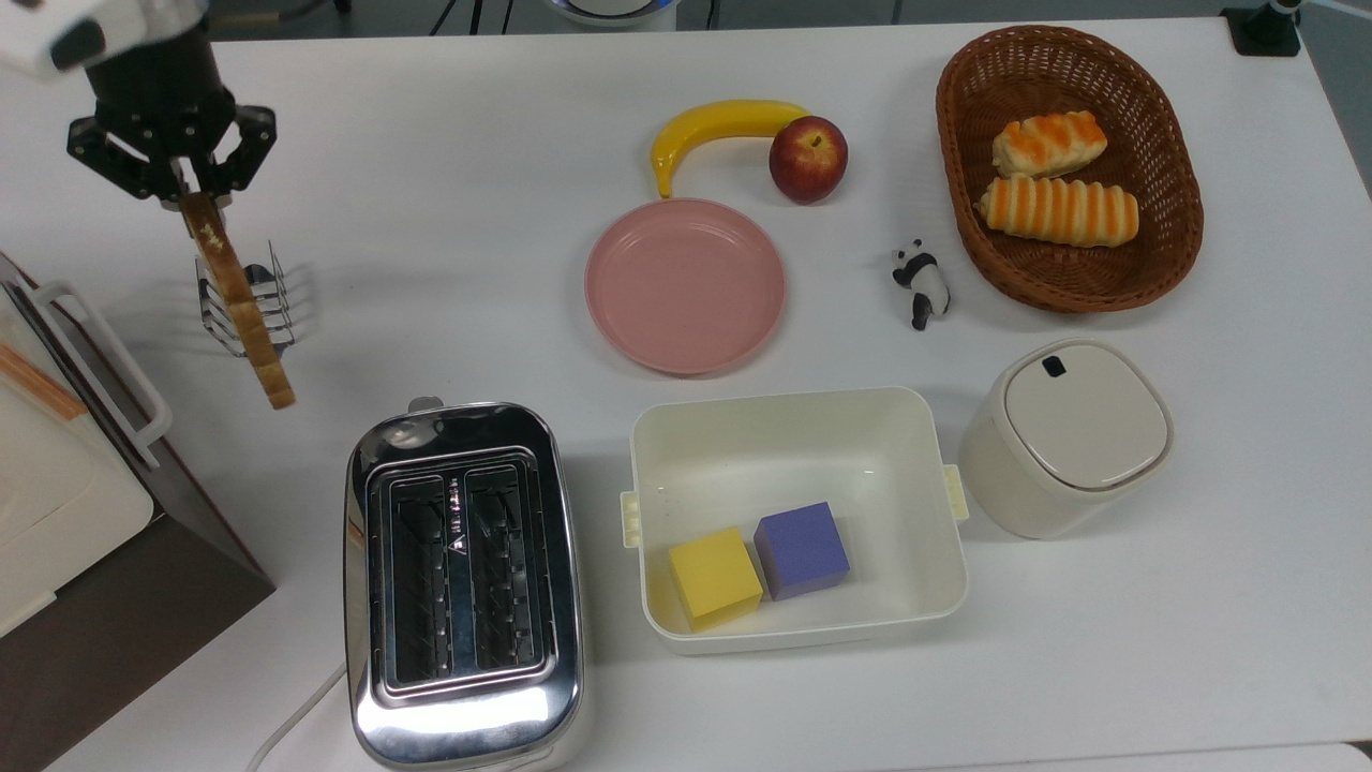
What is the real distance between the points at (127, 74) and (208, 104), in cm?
6.0
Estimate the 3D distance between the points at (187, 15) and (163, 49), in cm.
2.6
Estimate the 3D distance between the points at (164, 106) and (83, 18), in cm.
8.1
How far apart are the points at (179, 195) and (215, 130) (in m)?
0.063
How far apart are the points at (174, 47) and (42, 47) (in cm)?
7.8
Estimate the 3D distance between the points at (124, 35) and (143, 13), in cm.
1.6
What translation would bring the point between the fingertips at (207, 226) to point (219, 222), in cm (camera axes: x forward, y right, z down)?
-1.4, 1.5, -0.1
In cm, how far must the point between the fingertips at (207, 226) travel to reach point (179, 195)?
4.5
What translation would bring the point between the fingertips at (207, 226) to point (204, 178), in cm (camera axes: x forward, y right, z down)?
-4.8, 2.2, -2.6
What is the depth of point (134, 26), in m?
0.537
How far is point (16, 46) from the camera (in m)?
0.500
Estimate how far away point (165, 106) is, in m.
0.591
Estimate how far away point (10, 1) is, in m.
0.510
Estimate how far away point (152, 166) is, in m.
0.643
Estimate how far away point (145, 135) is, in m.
0.621
